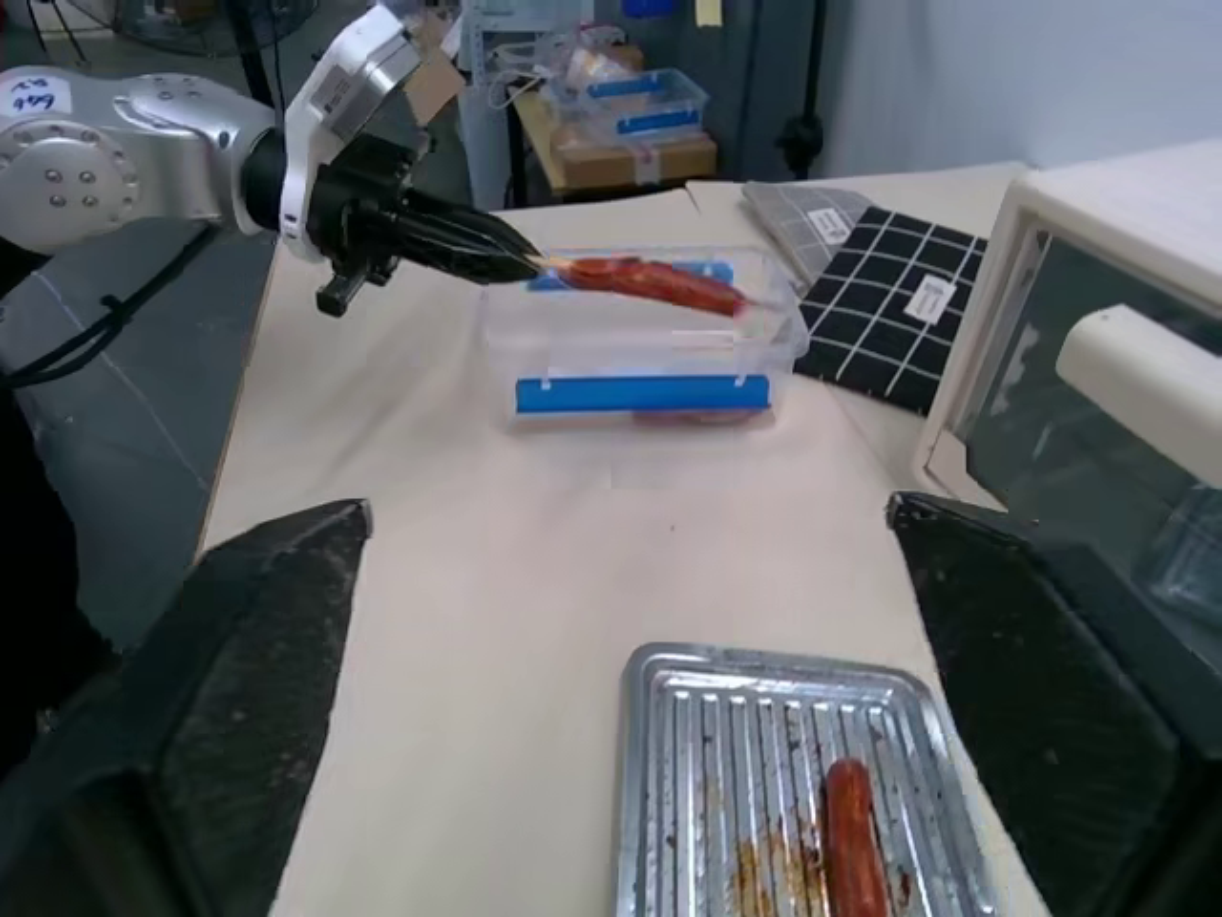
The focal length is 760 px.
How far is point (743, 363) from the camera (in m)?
0.440
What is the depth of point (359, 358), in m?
0.536
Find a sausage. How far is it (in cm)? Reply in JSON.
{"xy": [854, 864], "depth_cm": 27.5}
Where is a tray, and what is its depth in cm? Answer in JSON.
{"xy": [736, 734], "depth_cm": 32.6}
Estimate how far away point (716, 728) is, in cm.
32.7
